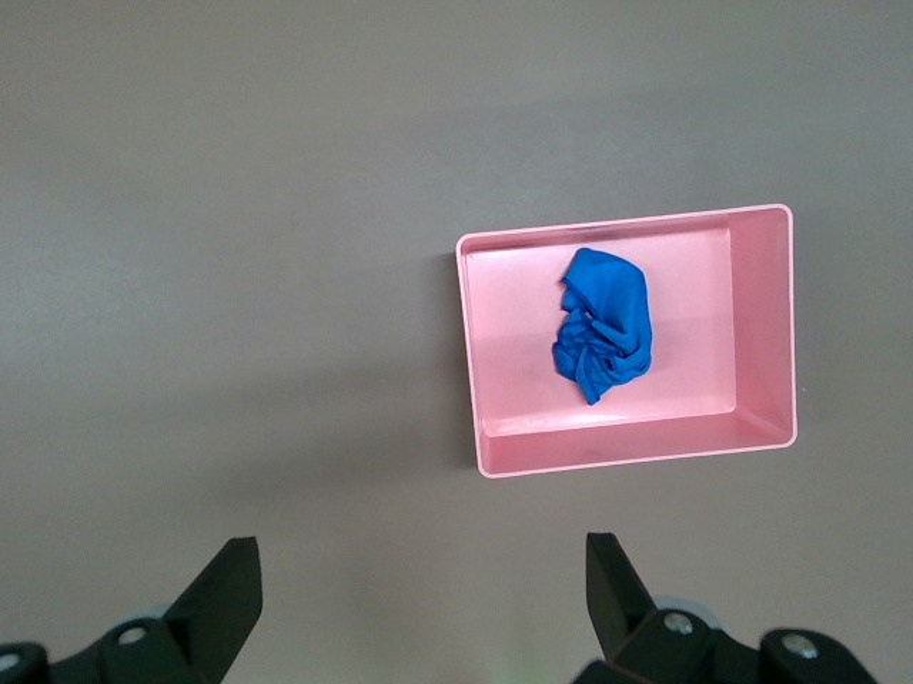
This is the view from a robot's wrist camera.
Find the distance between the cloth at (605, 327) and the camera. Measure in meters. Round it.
0.59 meters
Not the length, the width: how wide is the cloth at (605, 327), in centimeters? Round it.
10 centimeters
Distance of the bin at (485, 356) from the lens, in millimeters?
632 millimeters
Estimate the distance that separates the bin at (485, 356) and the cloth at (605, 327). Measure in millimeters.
137 millimeters
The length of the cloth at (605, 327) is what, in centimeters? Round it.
16 centimeters
